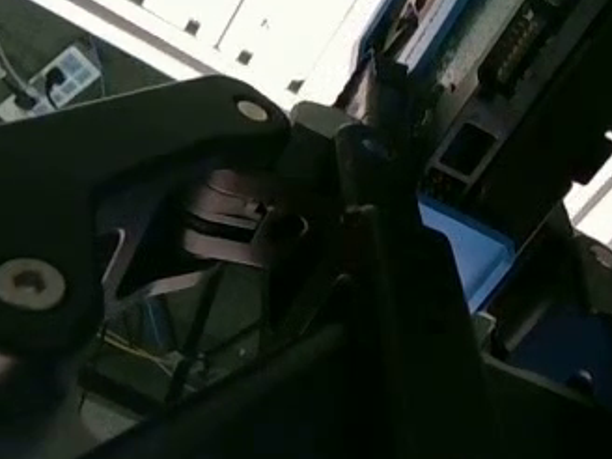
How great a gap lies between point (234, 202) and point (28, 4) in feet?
4.678

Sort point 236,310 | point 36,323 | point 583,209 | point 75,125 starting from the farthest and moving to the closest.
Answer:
point 236,310 → point 583,209 → point 75,125 → point 36,323

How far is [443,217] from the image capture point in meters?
0.122

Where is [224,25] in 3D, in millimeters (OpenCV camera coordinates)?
(-54, -139, 505)

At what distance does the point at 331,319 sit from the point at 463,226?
37 millimetres

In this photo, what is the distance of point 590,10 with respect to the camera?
10.6 centimetres

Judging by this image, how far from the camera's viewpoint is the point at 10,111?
1.494 m

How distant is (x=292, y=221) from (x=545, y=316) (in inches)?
1.79

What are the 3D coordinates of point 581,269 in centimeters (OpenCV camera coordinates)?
(4.6, 0.7, 12.0)

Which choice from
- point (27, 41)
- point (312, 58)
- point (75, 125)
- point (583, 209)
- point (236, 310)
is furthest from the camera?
point (236, 310)

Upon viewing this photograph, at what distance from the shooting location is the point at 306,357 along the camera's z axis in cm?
8.4

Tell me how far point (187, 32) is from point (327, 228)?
426 mm

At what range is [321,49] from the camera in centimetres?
50.6

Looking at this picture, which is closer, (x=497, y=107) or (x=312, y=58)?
(x=497, y=107)

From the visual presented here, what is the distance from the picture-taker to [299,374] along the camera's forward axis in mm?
82

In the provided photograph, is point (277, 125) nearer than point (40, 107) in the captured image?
Yes

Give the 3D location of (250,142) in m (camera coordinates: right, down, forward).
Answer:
(-0.008, -0.013, 0.110)

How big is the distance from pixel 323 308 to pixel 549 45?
0.054 metres

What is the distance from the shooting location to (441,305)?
89 millimetres

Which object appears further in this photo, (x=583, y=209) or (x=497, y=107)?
(x=583, y=209)

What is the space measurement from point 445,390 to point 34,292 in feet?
0.138

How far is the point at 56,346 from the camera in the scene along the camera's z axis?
0.071m

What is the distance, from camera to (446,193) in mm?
125
